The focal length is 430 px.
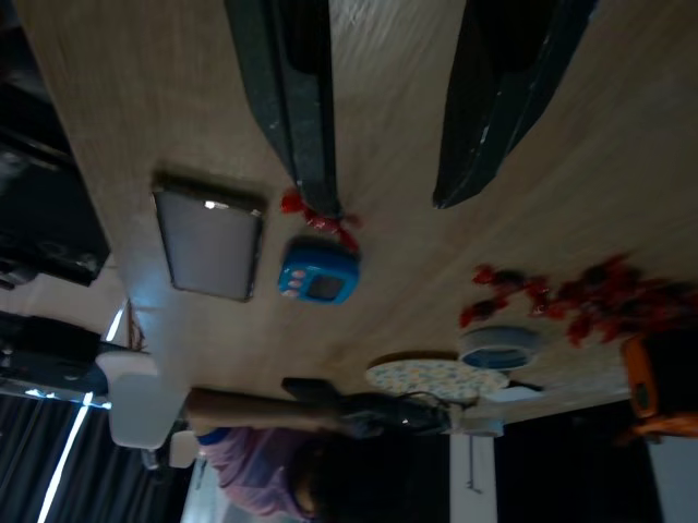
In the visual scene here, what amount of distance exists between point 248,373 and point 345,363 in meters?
0.20

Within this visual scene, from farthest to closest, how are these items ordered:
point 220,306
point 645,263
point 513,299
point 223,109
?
point 220,306 → point 513,299 → point 645,263 → point 223,109

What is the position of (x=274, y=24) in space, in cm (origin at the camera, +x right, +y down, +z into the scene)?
(-1.1, -3.3, 6.0)

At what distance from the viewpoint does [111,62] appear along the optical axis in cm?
20.3

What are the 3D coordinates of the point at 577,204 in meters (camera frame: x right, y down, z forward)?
(0.133, -0.038, 0.262)

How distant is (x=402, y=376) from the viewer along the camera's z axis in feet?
2.03

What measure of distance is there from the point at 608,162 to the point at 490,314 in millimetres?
186

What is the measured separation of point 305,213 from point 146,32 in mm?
130

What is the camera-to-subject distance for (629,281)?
330 millimetres

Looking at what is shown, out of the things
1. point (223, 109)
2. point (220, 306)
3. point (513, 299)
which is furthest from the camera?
point (220, 306)

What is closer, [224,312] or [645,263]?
[645,263]

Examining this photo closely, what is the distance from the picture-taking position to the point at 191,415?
845 mm

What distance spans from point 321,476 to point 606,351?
59.4 centimetres

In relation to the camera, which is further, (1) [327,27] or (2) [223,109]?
(2) [223,109]

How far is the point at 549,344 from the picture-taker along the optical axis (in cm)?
46.8

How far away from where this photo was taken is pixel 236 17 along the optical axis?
6.1 centimetres

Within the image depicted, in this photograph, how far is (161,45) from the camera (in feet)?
0.63

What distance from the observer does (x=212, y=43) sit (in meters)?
0.19

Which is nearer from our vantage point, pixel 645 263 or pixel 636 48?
pixel 636 48

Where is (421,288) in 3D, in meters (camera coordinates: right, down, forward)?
(0.060, 0.016, 0.380)

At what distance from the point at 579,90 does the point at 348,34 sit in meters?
0.10

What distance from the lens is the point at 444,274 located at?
354mm

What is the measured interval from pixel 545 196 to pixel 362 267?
0.490 feet
